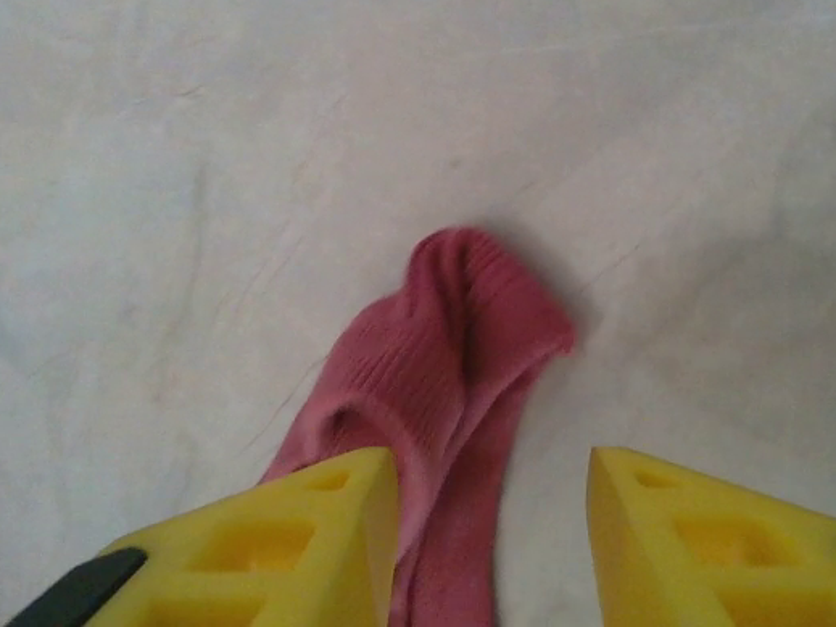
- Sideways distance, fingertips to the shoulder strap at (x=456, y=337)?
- left: 0.7 cm
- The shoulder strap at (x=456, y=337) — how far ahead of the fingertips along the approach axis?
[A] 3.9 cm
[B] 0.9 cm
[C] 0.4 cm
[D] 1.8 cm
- [A] 3.9 cm
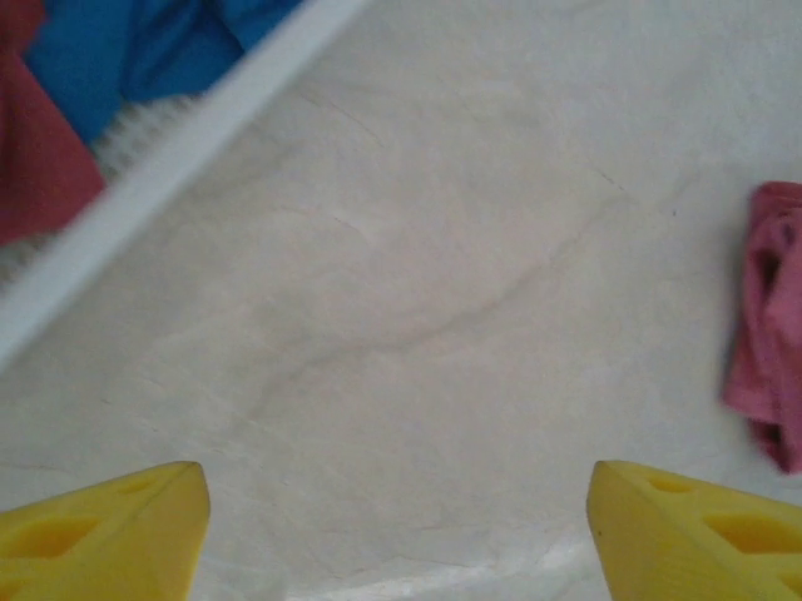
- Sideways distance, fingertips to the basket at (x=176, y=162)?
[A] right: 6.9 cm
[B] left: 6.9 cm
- [B] left: 6.9 cm
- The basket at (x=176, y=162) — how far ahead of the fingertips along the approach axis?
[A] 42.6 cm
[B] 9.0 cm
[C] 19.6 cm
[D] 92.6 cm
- [B] 9.0 cm
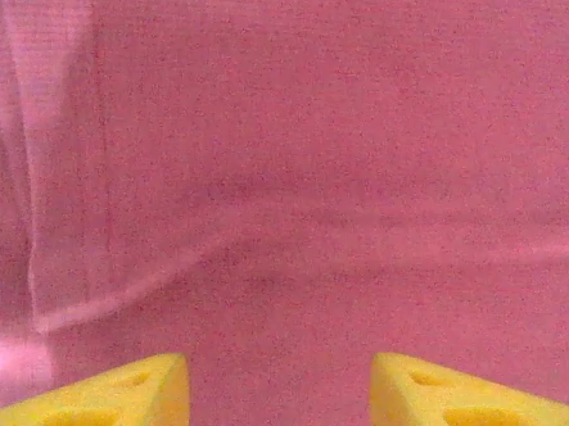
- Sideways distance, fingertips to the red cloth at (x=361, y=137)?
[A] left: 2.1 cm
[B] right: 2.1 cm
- [B] right: 2.1 cm
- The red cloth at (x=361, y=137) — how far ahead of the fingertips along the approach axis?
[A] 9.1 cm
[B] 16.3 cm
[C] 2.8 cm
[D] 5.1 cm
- [D] 5.1 cm
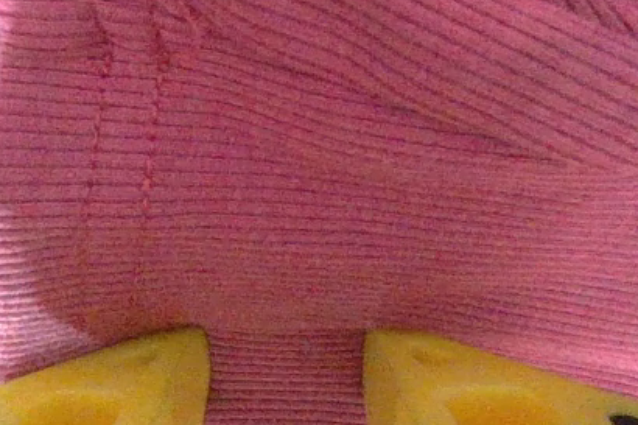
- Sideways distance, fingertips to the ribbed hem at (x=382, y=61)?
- right: 1.1 cm
